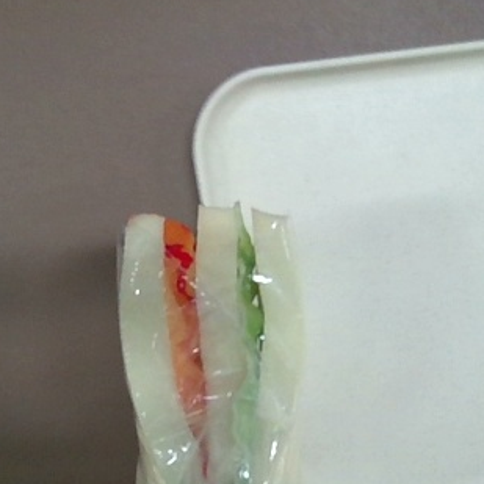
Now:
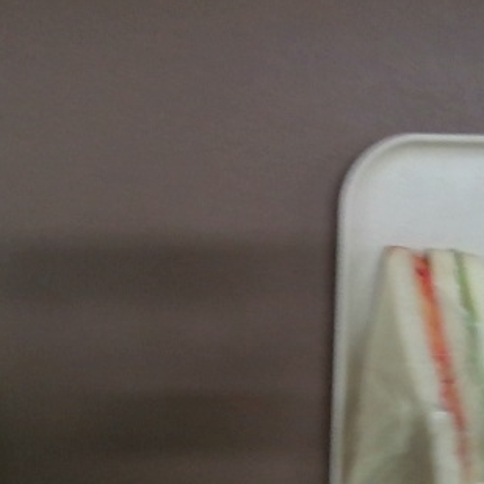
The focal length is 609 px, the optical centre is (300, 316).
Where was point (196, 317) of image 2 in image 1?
[65, 305]
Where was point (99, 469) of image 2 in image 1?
out of view
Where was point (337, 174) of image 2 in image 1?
[187, 126]
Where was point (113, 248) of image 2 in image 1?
out of view
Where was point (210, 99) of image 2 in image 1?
[32, 62]
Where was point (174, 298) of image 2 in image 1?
[37, 288]
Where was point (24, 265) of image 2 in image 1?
out of view
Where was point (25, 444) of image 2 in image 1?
out of view
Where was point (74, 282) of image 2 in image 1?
out of view
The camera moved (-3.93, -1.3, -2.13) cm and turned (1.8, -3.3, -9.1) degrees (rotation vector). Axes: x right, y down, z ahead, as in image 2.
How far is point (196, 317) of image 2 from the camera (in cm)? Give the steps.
In image 1: (65, 305)
Lens distortion: small
Without the rotation = (65, 305) rotated by (-1.8, 3.3, 9.1) degrees = (108, 291)
Disparity in x = 108 - 196 = -88 px
Pixels from centre = 108 - 300 = -192 px
Depth = (focal length * move right - pixels from centre * move ahead) / disparity = (609 * (-3.93) - (-192) * (-2.13)) / (-88) = (-2393.37 - 408.96) / (-88) = -2802.33 / (-88) = 31.8 cm
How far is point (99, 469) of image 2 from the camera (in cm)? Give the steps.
In image 1: out of view, so can't triangulate
Depth: about 33.5 cm
